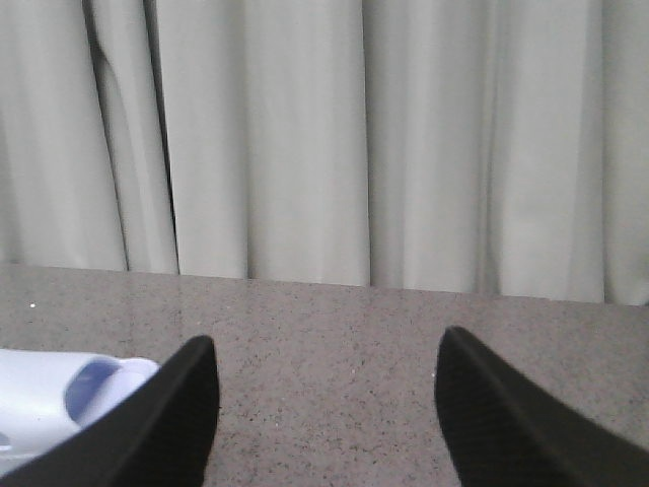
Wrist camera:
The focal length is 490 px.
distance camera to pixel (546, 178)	60.1 centimetres.
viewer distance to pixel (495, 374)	9.0 centimetres.
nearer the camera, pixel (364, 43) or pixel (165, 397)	Pixel (165, 397).
